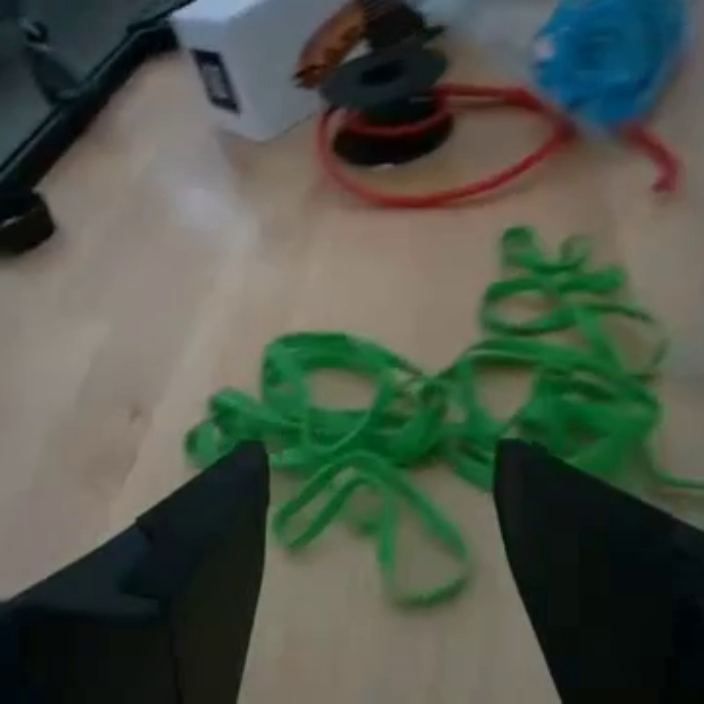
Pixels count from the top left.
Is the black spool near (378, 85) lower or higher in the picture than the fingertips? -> higher
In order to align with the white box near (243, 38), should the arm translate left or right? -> left
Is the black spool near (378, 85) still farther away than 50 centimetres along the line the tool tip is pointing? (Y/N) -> N
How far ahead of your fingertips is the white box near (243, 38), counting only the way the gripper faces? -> 28.0 centimetres
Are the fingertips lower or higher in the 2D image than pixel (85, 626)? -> higher
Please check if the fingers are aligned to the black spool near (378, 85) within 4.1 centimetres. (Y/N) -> N
